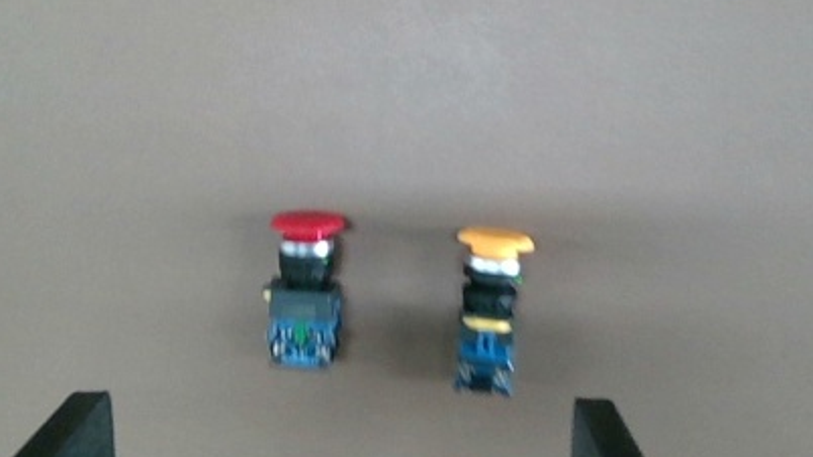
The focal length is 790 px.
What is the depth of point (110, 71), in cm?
44.0
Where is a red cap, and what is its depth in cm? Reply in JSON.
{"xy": [300, 225], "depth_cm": 40.3}
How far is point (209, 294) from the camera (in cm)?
43.7
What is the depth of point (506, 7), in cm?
42.0
